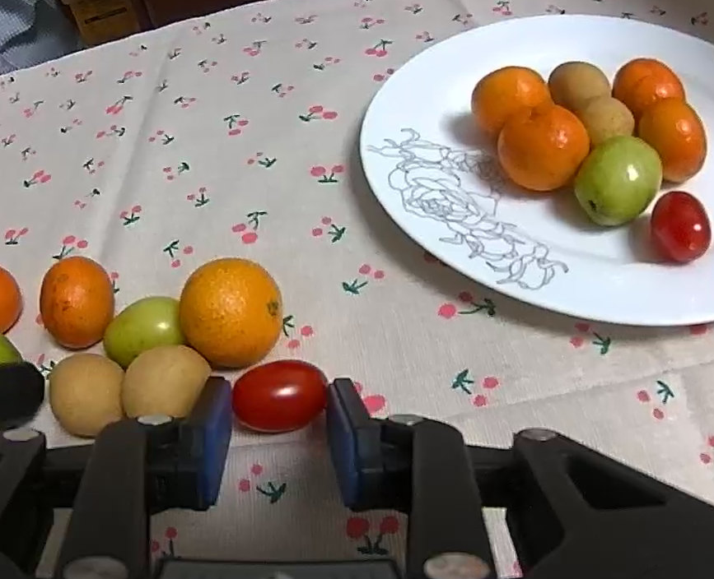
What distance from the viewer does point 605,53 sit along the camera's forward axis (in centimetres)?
27.5

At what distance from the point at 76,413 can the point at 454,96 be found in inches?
8.04

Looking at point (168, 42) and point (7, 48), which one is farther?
point (7, 48)

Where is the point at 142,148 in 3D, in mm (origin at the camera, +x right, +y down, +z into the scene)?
(-106, -70, 287)

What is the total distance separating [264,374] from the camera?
6.08 inches

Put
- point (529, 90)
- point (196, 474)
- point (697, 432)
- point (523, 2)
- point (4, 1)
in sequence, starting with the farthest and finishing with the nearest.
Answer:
1. point (4, 1)
2. point (523, 2)
3. point (529, 90)
4. point (697, 432)
5. point (196, 474)

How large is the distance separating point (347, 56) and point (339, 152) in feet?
0.282

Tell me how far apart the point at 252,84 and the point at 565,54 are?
6.52 inches

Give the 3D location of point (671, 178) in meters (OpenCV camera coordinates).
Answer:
(0.118, -0.039, 0.205)

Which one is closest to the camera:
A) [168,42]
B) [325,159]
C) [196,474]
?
[196,474]

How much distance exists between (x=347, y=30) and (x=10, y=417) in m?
0.280

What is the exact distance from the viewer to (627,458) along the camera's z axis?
0.150 m

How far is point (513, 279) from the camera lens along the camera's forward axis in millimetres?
182

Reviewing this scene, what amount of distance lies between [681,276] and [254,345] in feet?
0.446

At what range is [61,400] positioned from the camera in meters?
0.170

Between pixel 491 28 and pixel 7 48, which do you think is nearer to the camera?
pixel 491 28

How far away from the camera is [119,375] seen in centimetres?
17.8

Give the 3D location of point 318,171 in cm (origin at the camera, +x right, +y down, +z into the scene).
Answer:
(-1.6, -5.0, 25.6)

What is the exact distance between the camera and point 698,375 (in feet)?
0.529

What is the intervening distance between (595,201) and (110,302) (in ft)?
0.557

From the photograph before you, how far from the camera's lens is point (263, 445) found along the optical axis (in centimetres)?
16.7

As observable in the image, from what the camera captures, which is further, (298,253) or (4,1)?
(4,1)

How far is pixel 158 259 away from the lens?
23.2 cm
